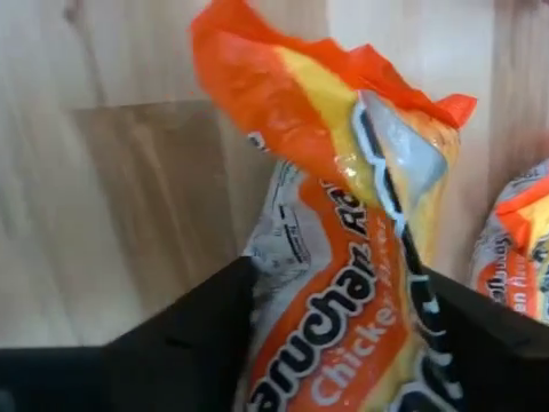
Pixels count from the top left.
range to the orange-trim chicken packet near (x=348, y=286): 0.08 m
